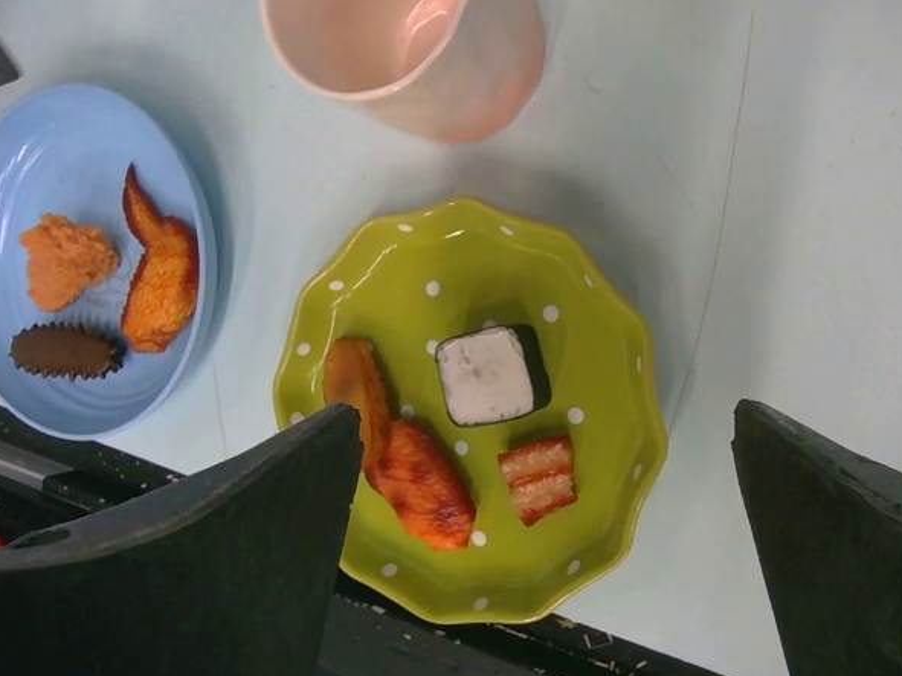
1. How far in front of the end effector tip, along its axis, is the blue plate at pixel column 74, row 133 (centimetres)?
25.3 centimetres.
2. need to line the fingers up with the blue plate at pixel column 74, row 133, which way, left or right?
That's left.
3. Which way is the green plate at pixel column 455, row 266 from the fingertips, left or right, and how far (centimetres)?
For the green plate at pixel column 455, row 266: 4.4 centimetres to the left.
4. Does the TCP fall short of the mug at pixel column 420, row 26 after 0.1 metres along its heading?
yes
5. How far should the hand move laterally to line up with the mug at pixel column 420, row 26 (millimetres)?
About 62 millimetres to the left, I think.
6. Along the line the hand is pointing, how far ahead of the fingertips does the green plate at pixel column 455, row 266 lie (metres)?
Around 0.142 metres forward.
